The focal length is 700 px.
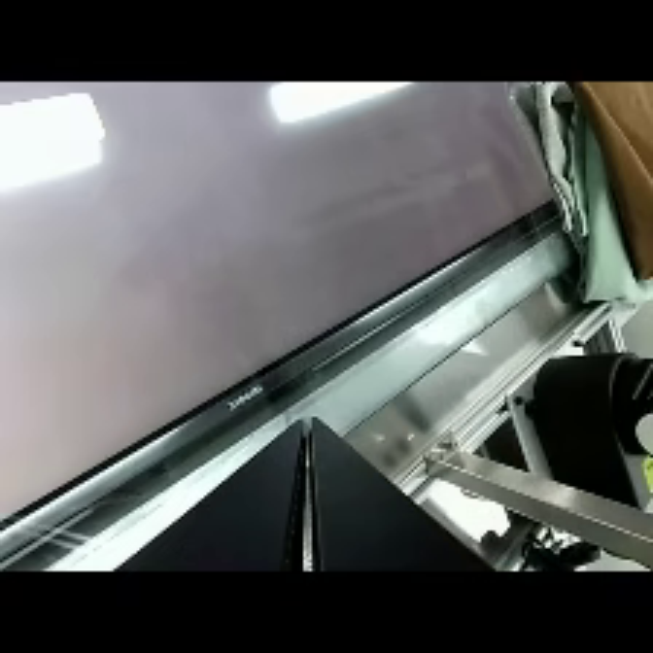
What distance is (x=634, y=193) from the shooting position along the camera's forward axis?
0.714m

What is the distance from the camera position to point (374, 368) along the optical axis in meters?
0.529

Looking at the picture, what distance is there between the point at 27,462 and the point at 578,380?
457 millimetres

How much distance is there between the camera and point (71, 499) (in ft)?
1.230

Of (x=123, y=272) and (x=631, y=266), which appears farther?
(x=631, y=266)

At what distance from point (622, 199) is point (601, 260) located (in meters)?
0.065

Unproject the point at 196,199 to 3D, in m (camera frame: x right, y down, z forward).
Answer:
(-0.067, -0.087, 0.438)

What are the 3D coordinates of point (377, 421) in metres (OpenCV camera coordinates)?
(0.055, 0.063, 0.525)

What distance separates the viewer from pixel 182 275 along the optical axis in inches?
16.83

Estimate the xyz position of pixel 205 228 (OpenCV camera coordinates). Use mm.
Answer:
(-62, -69, 441)

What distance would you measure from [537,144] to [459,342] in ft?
0.822

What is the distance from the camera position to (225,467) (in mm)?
436

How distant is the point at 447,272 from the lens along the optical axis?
1.994 ft

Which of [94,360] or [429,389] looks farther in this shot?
[429,389]

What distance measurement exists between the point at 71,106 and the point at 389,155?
0.873ft

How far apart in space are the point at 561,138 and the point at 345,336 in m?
0.363

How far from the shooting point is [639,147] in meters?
0.711

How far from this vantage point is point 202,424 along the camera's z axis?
0.432 meters

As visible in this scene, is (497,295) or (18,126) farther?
(497,295)

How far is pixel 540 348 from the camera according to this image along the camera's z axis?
0.678 meters

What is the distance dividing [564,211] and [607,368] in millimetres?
204
